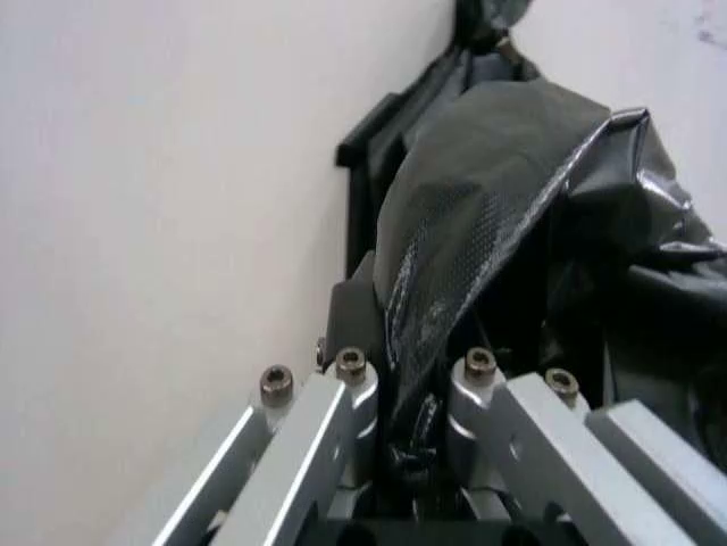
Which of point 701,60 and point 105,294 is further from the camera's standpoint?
point 701,60

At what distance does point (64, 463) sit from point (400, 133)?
0.379 meters

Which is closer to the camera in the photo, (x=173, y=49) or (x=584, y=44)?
(x=173, y=49)

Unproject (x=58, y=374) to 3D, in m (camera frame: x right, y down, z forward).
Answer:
(-0.258, 0.065, 0.313)

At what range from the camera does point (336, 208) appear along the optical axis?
39.9 centimetres

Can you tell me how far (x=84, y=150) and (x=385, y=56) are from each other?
0.940 feet

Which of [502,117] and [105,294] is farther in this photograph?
[105,294]

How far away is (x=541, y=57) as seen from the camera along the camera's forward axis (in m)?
0.485

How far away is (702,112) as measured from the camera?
2.189 ft

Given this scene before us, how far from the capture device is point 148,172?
1.043 ft

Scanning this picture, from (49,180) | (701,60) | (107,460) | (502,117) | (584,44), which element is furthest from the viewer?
(701,60)

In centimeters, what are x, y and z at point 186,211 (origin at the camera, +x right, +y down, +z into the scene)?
(-15.8, -4.3, 33.6)

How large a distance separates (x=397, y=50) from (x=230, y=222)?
223mm

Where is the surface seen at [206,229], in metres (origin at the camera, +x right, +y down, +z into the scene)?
(-0.145, -0.031, 0.346)

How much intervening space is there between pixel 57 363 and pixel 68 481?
0.085m

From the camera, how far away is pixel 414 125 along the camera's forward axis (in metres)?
0.359

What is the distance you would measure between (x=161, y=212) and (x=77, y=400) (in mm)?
145

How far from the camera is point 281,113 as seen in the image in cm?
35.8

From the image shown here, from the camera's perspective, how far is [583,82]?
52.5cm

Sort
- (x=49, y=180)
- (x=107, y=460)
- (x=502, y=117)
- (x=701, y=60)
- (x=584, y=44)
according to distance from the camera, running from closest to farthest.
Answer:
(x=502, y=117), (x=49, y=180), (x=107, y=460), (x=584, y=44), (x=701, y=60)

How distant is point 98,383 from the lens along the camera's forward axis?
327mm

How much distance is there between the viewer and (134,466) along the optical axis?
0.352 m

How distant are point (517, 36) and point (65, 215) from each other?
505mm
